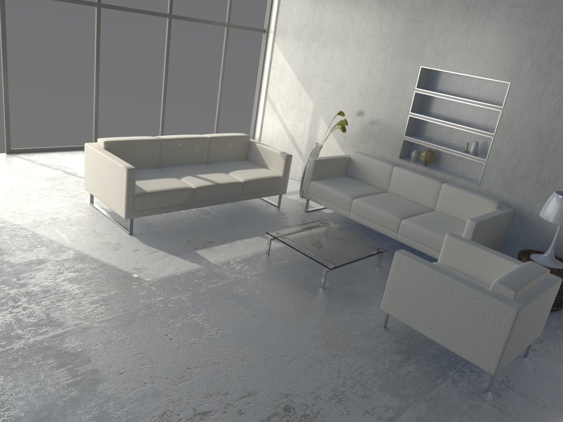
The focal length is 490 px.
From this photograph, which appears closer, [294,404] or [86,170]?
[294,404]

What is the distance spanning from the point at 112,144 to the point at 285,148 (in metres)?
2.70

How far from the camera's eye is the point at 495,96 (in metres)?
4.71

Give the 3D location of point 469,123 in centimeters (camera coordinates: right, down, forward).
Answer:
(190, -88, 493)

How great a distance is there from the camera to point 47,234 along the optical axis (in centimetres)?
388

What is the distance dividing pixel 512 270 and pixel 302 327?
135 centimetres

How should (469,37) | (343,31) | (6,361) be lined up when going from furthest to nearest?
(343,31), (469,37), (6,361)

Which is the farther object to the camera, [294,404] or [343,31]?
[343,31]

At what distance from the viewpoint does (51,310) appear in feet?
9.73

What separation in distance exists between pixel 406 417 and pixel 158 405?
1.28 metres

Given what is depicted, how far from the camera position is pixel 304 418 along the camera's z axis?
2450mm

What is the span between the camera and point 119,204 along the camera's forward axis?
13.3 feet

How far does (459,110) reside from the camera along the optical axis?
196 inches

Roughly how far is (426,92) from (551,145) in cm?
131

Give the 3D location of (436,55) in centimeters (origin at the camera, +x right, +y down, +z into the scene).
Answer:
(154, -155, 485)

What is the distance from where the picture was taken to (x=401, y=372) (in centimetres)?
292

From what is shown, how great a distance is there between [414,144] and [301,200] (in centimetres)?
141

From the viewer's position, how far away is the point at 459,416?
2.64m

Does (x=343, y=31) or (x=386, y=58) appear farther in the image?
(x=343, y=31)

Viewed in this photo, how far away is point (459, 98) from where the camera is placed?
187 inches

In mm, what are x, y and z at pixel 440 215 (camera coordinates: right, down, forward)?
(1518, 45, 4665)

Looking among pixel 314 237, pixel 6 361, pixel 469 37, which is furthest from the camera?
pixel 469 37

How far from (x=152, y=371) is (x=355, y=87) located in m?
4.06
